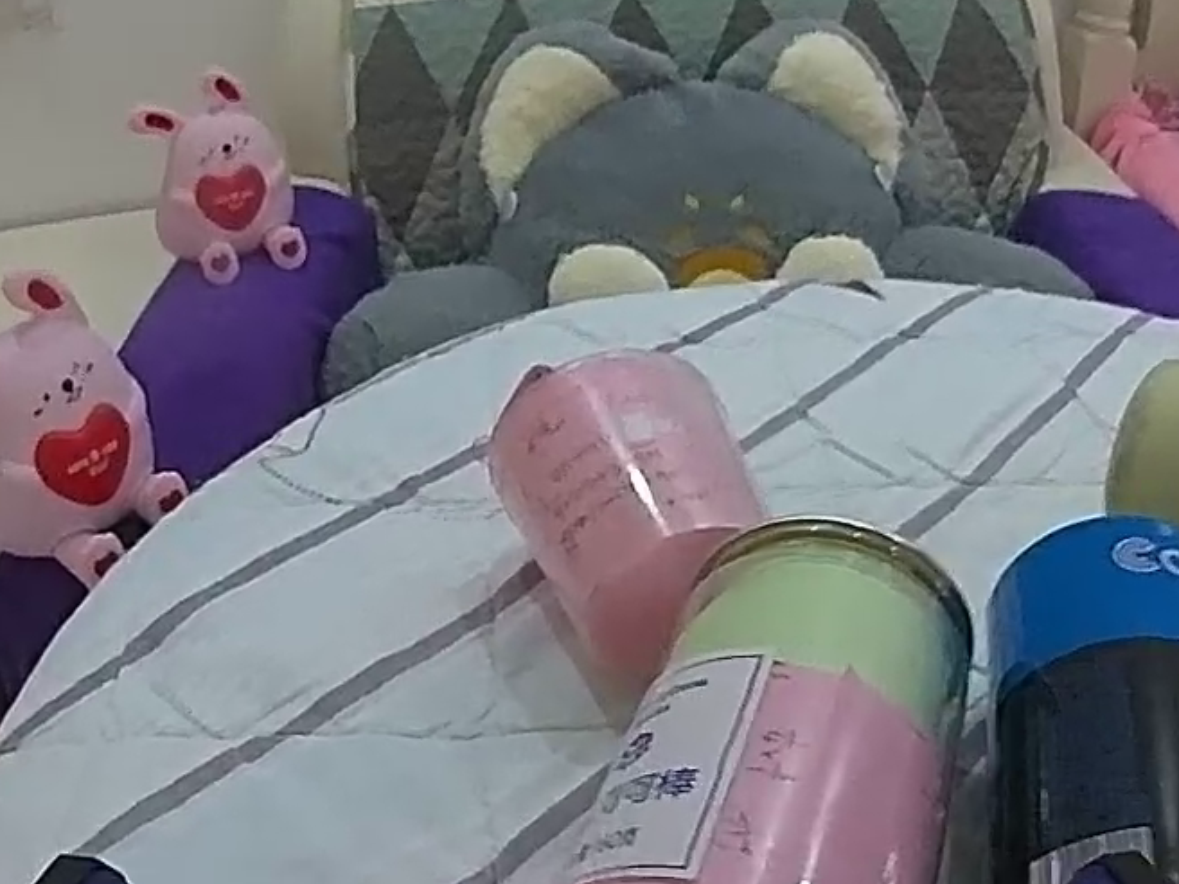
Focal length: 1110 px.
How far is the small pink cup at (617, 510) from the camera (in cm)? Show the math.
Actual size ≈ 5.8 cm
Opposite edges: (536, 558), (735, 442)
Apparent size = √((735 - 536)² + (558 - 442)²) = 230 px
Depth = focal length · actual size / apparent size = 1110 · 5.8 / 230 = 28.0 cm
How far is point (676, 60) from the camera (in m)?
0.928
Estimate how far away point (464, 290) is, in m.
0.857
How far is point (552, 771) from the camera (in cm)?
26.1
